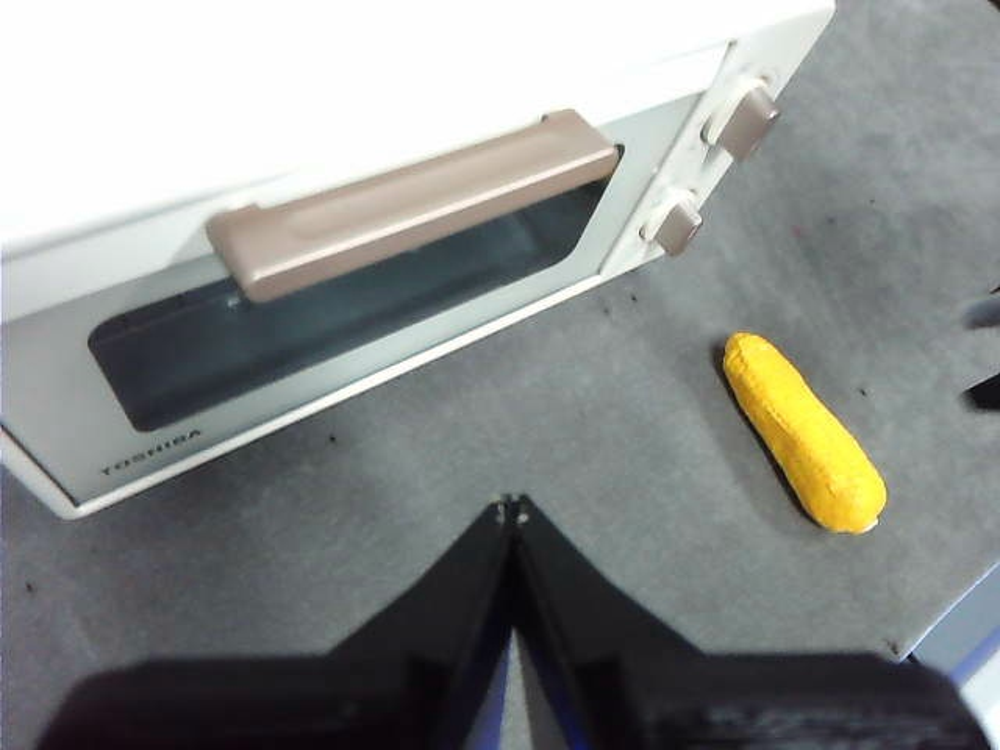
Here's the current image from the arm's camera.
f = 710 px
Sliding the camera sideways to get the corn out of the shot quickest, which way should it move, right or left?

Left

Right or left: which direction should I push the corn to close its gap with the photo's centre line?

Left

